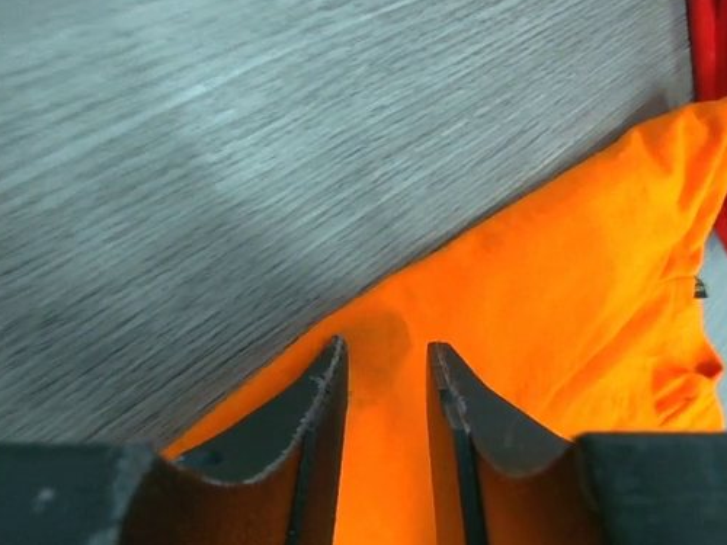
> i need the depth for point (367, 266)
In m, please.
approx. 0.156 m
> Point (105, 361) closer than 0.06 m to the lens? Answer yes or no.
no
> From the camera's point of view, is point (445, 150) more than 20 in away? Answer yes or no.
no
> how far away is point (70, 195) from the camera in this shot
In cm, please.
approx. 10.9 cm
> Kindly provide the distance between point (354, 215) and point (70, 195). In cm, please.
approx. 6.6 cm
